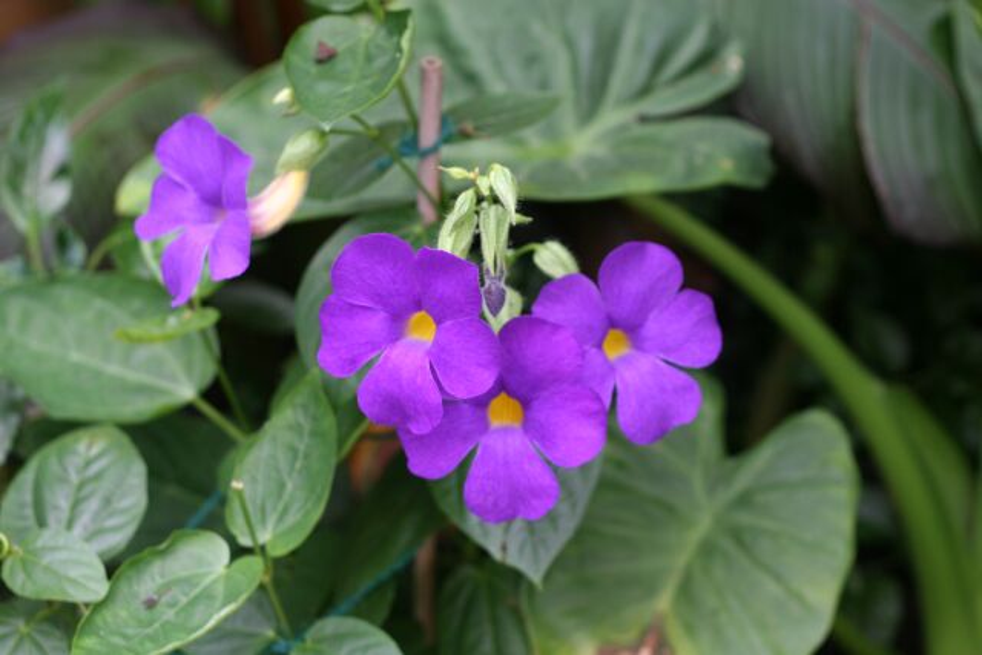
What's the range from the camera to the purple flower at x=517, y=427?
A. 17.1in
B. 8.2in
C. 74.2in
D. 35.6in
A. 17.1in

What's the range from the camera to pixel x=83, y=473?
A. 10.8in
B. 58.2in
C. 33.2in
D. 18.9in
D. 18.9in

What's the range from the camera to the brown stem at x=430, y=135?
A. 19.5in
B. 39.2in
A. 19.5in

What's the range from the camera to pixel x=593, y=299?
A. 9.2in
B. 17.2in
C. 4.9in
B. 17.2in

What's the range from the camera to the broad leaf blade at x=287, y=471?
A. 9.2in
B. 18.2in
B. 18.2in

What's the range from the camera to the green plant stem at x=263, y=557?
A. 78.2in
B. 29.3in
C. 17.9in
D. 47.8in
C. 17.9in

